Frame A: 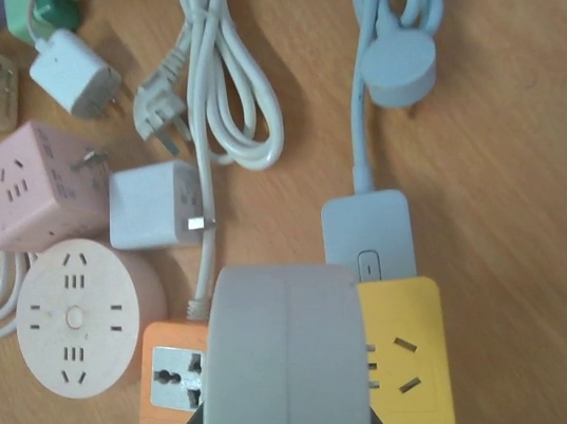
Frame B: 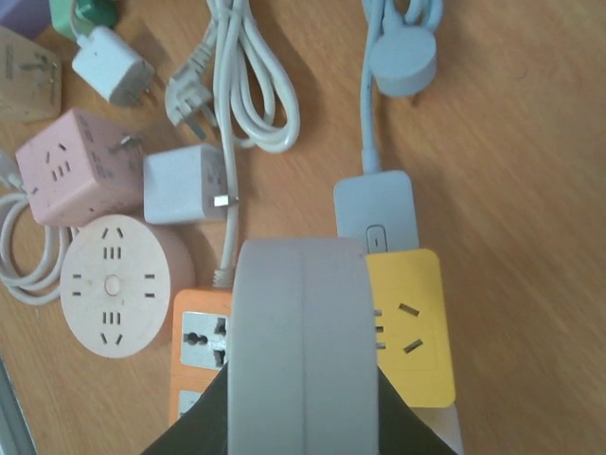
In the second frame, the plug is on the left.
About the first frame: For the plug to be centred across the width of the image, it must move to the right.
